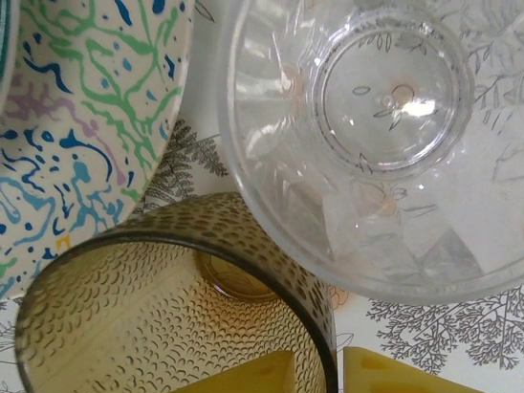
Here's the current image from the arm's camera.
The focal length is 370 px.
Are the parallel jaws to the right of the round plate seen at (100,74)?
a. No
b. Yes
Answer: b
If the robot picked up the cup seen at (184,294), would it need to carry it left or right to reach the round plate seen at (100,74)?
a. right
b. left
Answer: b
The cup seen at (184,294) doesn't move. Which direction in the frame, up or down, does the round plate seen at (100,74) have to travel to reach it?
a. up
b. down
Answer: b
